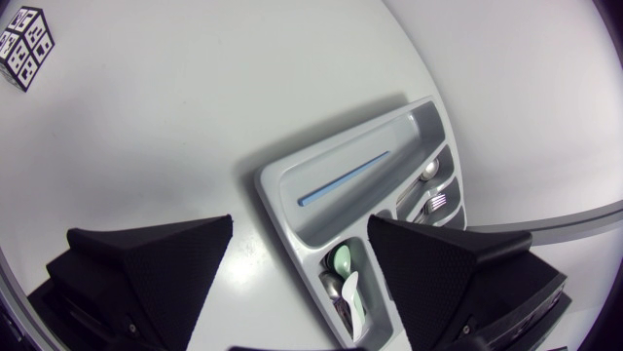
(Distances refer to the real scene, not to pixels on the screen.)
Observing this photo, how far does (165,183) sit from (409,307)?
18.0 cm

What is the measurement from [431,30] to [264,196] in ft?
2.071

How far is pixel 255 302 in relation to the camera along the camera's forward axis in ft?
0.574

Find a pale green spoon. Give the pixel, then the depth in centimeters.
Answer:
(340, 262), 21.2 centimeters

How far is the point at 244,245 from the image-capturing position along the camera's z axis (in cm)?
18.2

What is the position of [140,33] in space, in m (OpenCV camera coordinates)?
(-0.163, -0.132, 0.149)

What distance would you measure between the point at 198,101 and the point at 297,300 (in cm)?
21.7

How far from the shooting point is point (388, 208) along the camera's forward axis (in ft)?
0.748

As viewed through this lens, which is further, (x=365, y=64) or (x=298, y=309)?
(x=365, y=64)

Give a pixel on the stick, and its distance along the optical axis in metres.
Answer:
[343,179], 0.253 metres

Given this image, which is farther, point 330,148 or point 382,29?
point 382,29

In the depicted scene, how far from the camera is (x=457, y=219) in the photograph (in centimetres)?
37.0

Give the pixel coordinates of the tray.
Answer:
(282, 195)

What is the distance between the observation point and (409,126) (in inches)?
14.72

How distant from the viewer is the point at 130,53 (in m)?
0.143

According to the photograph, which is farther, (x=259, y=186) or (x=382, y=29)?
(x=382, y=29)

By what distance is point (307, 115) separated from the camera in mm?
244

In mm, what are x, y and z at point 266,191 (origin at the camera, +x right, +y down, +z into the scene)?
(-28, 21, 167)

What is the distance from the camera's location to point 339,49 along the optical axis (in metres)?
0.303

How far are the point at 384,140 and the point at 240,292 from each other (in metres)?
0.279
